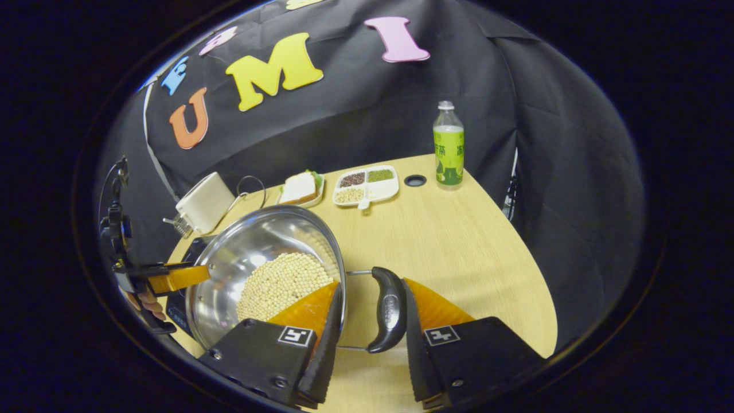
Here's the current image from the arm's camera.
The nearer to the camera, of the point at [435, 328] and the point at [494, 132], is the point at [435, 328].
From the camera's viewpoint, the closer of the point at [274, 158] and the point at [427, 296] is the point at [427, 296].
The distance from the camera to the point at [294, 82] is 47 cm.
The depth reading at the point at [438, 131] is 30 cm.
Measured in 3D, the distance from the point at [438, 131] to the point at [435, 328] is 34 cm.
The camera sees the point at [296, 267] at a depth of 23 cm.
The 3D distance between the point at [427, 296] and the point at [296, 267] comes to 18 cm.
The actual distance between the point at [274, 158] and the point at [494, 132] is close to 89 cm.
